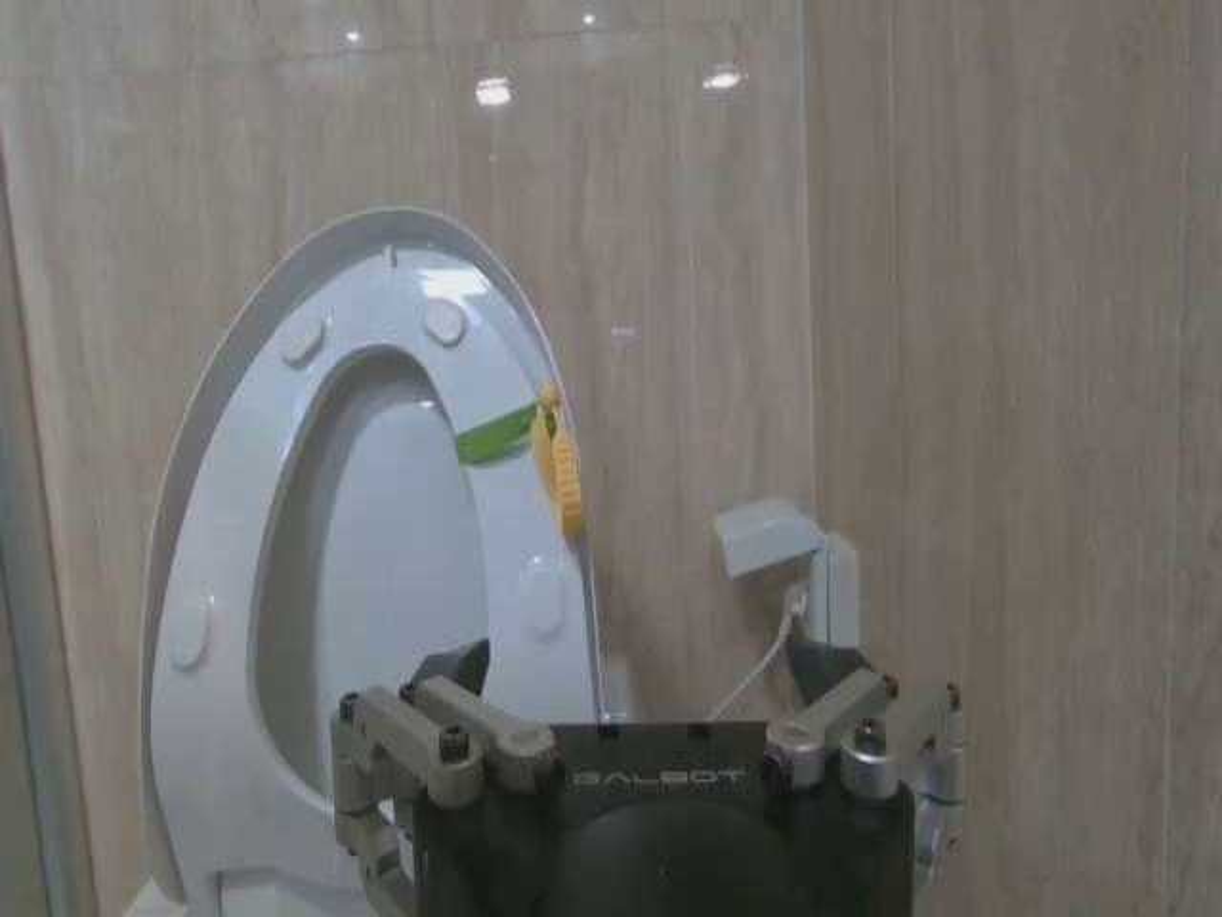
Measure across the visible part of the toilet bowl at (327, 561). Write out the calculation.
True span: about 37.9 cm
Edge pixels: (149, 561), (589, 561)
Span in the image = 589 - 149 = 440 px
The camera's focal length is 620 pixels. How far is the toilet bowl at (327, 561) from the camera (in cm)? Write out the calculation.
Depth = focal length * true span / span in the image = 620 * 37.9 / 440 = 53.4 cm
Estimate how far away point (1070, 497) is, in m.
0.37
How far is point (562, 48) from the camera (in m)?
0.81
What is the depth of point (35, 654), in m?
0.84
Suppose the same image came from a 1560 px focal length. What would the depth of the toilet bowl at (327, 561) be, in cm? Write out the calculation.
Depth = focal length * true span / span in the image = 1560 * 37.9 / 440 = 134.4 cm
